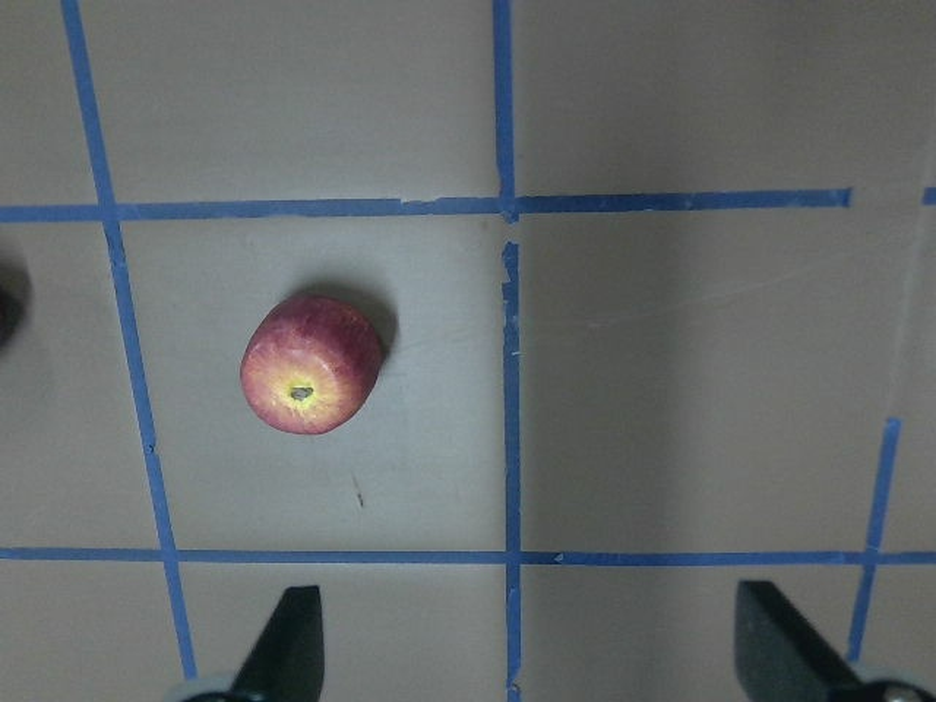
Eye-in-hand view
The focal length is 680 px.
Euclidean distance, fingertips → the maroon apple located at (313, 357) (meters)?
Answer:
~0.228 metres
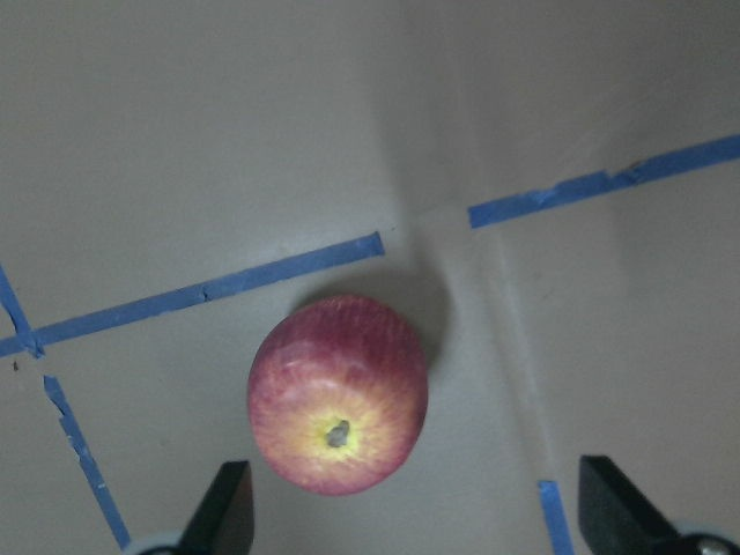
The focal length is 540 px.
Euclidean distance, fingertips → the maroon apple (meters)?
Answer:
~0.050 metres
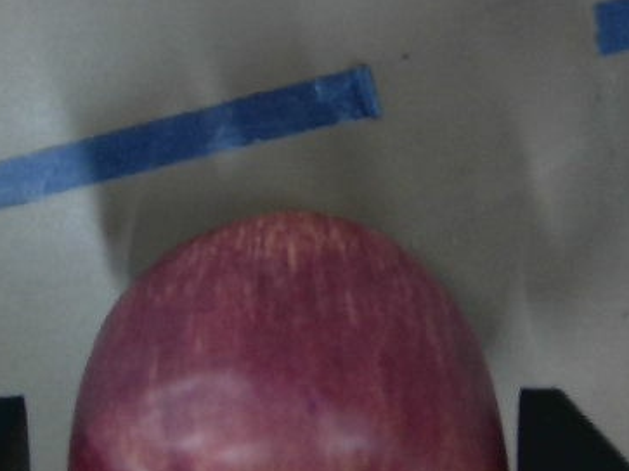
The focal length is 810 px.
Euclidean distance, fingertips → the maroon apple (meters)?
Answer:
~0.051 metres
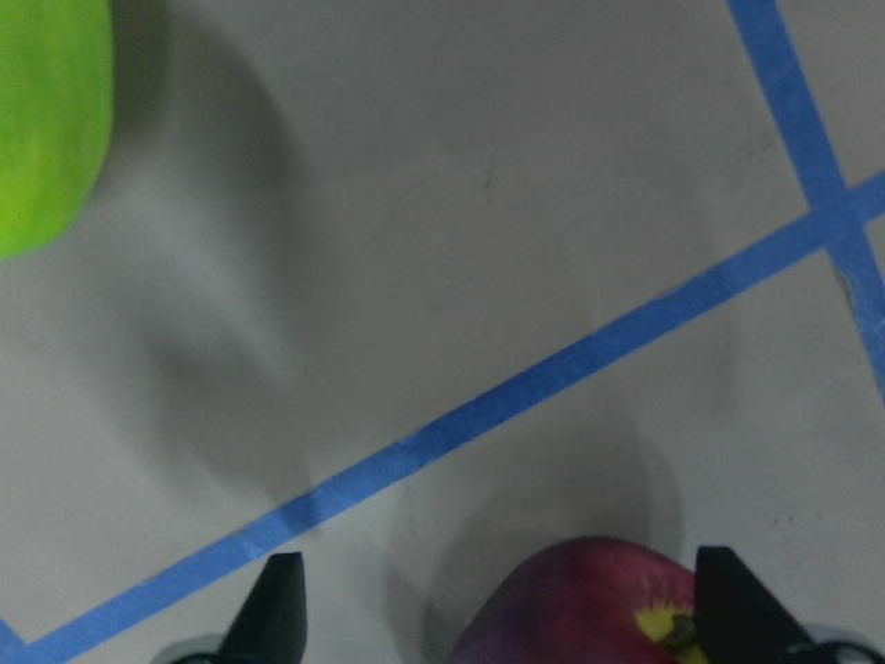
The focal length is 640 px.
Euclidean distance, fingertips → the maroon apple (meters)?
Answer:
~0.024 metres
